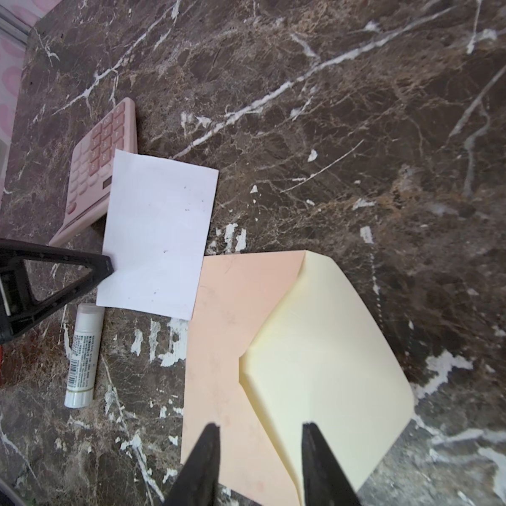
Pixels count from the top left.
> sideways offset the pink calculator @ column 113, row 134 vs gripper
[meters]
Left by 0.156 m.
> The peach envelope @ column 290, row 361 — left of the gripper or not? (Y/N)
N.
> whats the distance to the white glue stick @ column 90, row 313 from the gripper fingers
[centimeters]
26.7 cm.
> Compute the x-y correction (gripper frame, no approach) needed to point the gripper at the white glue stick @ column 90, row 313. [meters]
Left by 0.172 m, down by 0.098 m.
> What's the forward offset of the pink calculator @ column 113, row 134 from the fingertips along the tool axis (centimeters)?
27.3 cm.
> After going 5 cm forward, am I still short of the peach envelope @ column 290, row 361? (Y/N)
Y.
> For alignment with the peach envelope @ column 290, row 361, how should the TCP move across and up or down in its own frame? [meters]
Right by 0.023 m, down by 0.059 m.
